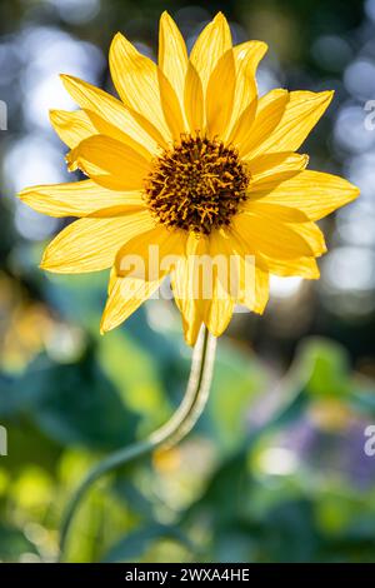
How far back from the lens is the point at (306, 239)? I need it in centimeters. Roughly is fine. 27 cm
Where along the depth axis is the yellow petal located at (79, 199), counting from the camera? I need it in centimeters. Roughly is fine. 28 cm
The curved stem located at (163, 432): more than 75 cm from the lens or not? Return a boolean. false
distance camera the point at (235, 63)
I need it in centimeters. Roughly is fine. 27 cm
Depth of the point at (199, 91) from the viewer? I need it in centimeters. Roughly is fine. 28 cm
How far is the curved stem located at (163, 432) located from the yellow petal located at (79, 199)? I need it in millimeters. 70 mm
